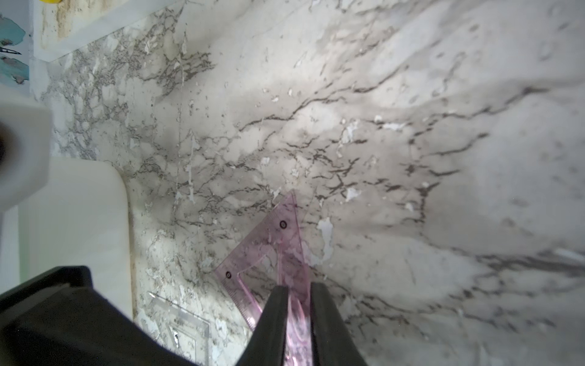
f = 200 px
(1) Does point (x=405, y=241) lie beyond 40mm of the camera?
A. Yes
B. No
Solution: A.
(2) Does point (x=93, y=246) lie beyond 300mm of the camera?
A. No
B. Yes
Solution: A.
(3) Does point (x=176, y=66) lie beyond 300mm of the camera?
A. Yes
B. No
Solution: B.
(4) Does point (x=398, y=296) lie beyond 50mm of the camera?
A. No
B. Yes
Solution: B.
(5) Does point (x=440, y=191) lie beyond 50mm of the camera?
A. Yes
B. No
Solution: A.
(6) Does point (x=217, y=245) lie beyond 200mm of the camera?
A. No
B. Yes
Solution: A.
(7) In this picture, how far from the camera is point (x=279, y=26)?
A. 32mm
B. 105mm
C. 58mm
D. 192mm
Solution: B.
